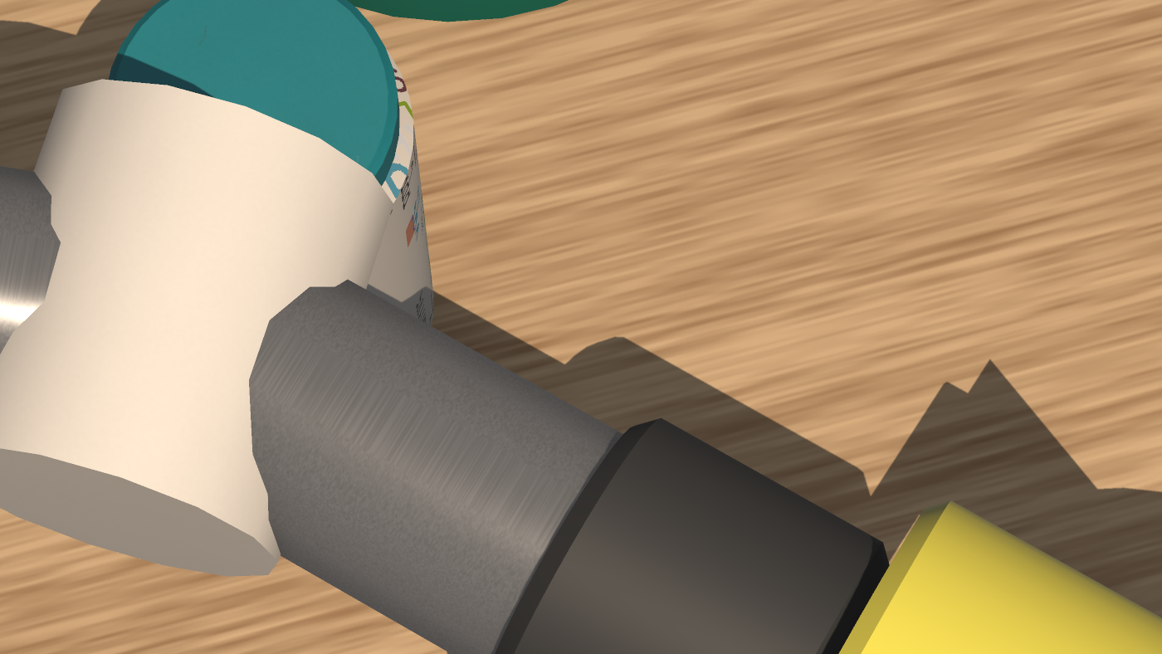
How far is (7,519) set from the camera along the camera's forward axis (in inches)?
35.92

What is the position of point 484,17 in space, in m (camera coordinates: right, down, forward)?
(-0.025, -0.081, 0.951)

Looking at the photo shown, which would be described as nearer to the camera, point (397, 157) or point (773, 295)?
point (397, 157)

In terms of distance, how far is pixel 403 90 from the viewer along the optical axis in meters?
0.805

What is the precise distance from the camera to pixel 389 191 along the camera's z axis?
79.7 cm

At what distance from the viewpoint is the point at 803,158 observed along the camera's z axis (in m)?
0.942

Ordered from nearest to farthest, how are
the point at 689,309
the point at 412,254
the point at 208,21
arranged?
the point at 208,21
the point at 412,254
the point at 689,309

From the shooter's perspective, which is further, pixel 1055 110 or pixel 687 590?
pixel 1055 110

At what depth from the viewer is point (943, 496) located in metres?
0.915

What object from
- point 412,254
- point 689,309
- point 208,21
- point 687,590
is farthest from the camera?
point 689,309

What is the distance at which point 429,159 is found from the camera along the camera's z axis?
3.088 ft

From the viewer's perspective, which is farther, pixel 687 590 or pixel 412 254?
pixel 412 254

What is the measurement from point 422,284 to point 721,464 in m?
0.351

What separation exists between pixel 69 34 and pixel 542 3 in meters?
0.124

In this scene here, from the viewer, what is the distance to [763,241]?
3.068ft

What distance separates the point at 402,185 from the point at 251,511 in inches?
10.77

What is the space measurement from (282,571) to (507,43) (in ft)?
0.500

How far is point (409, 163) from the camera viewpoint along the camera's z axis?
801 mm

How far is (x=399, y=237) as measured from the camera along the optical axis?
2.698 feet

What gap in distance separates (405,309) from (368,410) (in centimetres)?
34.0

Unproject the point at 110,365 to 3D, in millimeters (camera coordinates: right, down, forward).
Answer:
(-68, 6, 525)

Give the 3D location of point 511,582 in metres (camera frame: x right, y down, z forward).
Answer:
(-0.010, 0.037, 0.526)

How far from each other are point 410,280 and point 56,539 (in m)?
0.124
